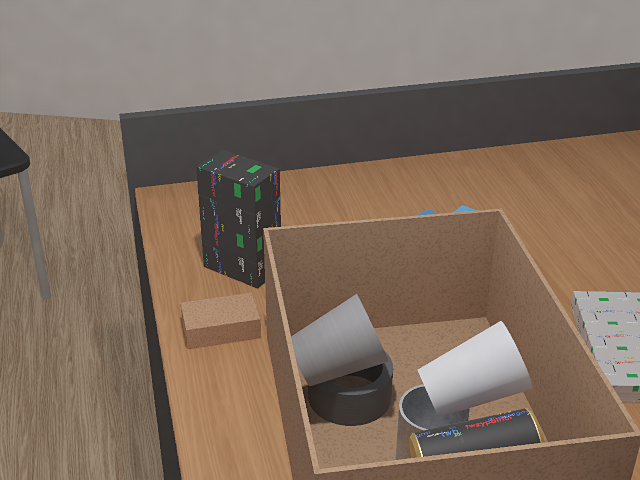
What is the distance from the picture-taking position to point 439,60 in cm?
344.9

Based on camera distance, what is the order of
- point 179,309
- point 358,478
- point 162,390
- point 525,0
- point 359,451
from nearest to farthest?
1. point 358,478
2. point 359,451
3. point 179,309
4. point 162,390
5. point 525,0

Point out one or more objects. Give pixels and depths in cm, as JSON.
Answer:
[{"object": "cup", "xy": [338, 344], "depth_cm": 104.1}]

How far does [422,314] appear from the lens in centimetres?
125.0

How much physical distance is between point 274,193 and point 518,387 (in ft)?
1.534

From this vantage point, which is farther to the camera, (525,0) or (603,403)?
(525,0)

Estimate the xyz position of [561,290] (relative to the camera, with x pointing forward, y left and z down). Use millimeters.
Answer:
(1328, -339, 71)

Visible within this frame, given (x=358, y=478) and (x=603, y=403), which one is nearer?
(x=358, y=478)

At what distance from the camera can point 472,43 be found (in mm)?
3396

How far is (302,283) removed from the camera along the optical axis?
119.2 cm

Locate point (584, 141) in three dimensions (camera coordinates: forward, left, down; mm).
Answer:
(1711, -479, -178)

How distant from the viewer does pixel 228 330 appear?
1.216 meters

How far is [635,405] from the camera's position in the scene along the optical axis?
1132 millimetres

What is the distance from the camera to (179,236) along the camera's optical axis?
144.1 cm

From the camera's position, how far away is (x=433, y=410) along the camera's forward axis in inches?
41.29

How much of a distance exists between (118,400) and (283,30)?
1629 mm

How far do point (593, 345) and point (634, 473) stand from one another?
18.9cm

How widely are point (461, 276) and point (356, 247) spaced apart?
0.152 metres
